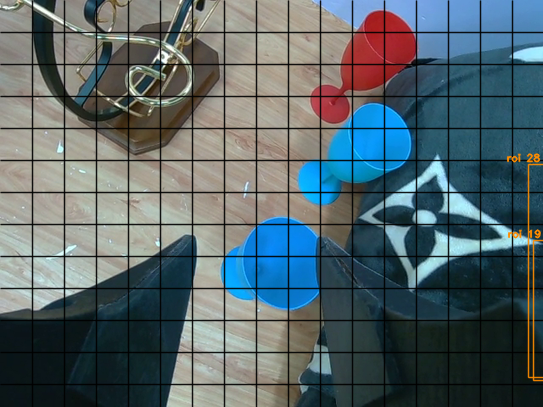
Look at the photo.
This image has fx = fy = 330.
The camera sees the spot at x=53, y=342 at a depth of 5.1 centimeters.
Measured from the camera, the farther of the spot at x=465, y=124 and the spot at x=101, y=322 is the spot at x=465, y=124.
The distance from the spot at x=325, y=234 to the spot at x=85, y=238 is 33.0 centimeters.
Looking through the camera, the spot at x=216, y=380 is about 40.9 centimeters away.
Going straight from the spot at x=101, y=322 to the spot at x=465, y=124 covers 40.7 centimeters.
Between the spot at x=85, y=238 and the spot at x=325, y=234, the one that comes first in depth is the spot at x=85, y=238.
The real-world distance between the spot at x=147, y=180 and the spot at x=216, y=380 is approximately 27.5 centimeters.
